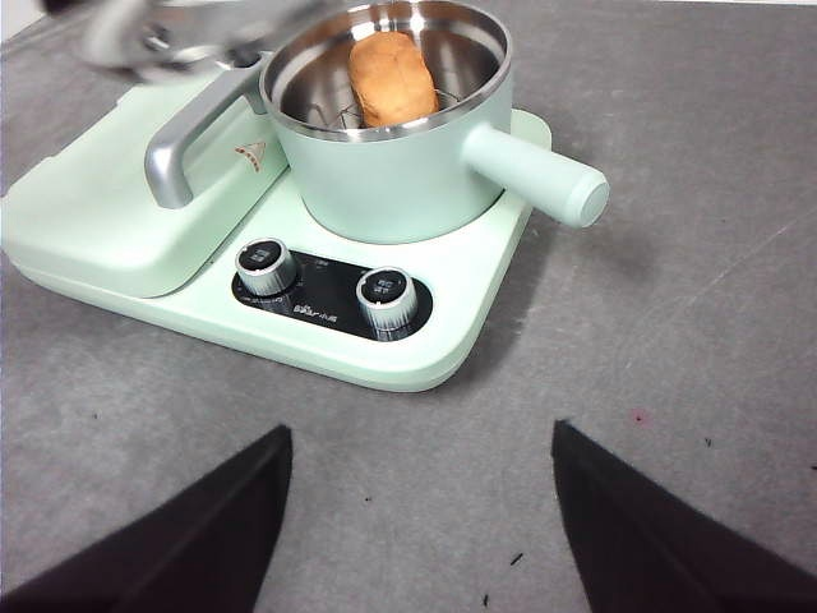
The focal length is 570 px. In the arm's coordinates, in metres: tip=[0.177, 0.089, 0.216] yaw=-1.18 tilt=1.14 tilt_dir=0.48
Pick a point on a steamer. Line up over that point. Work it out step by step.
Steamer: pixel (397, 167)
Spot straight below the gripper: below the picture
Gap right in the picture ~ -0.026 m
Gap up in the picture ~ 0.217 m
Picture right, in the arm's axes = (cos(yaw), sin(yaw)) = (cos(-1.18), sin(-1.18)) = (0.381, -0.925)
Picture up, in the arm's axes = (-sin(yaw), cos(yaw)) = (0.925, 0.381)
Move = gap right * picture right + gap up * picture up = -0.026 * (0.381, -0.925) + 0.217 * (0.925, 0.381) = (0.191, 0.107) m
Goal = tip + move = (0.177, 0.089) + (0.191, 0.107) = (0.368, 0.196) m
Length of the move = sqrt(0.191**2 + 0.107**2) = 0.219 m
Already lined up (within 0.02 m)? 0.219 >= 0.02, so no
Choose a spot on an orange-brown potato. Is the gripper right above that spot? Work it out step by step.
Orange-brown potato: pixel (393, 77)
Spot straight below the gripper: below the picture
Gap right in the picture ~ -0.025 m
Gap up in the picture ~ 0.278 m
Picture right, in the arm's axes = (cos(yaw), sin(yaw)) = (cos(-1.18), sin(-1.18)) = (0.381, -0.925)
Picture up, in the arm's axes = (-sin(yaw), cos(yaw)) = (0.925, 0.381)
Move = gap right * picture right + gap up * picture up = -0.025 * (0.381, -0.925) + 0.278 * (0.925, 0.381) = (0.248, 0.129) m
Goal = tip + move = (0.177, 0.089) + (0.248, 0.129) = (0.425, 0.218) m
Length of the move = sqrt(0.248**2 + 0.129**2) = 0.280 m
Lined up (within 0.02 m)? 0.280 >= 0.02, so no
